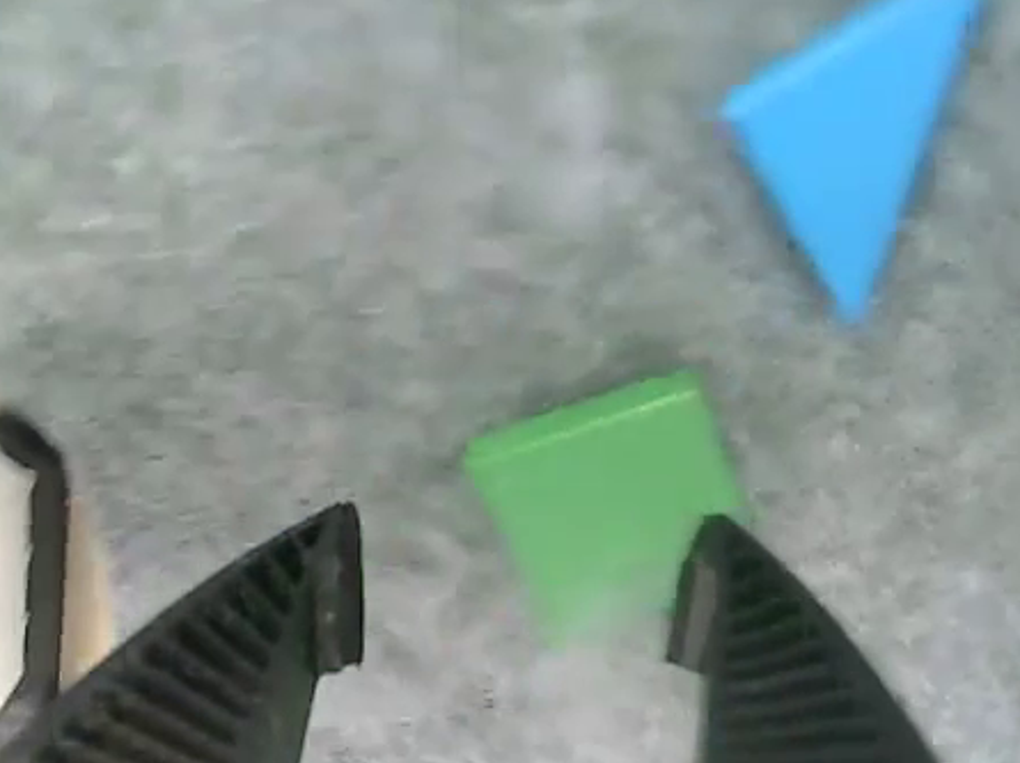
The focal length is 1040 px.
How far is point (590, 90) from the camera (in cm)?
13.7
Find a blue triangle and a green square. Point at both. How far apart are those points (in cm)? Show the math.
Blue triangle: pixel (835, 124), depth ≈ 12.9 cm
Green square: pixel (599, 486), depth ≈ 15.5 cm
Gap across the image ≈ 5.4 cm
Depth gap = 15.5 - 12.9 = 2.6 cm
Total distance = √(gap across the image² + depth gap²) = √(5.4² + 2.6²) = 6.0 cm
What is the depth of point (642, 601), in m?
0.166
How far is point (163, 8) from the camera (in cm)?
13.7
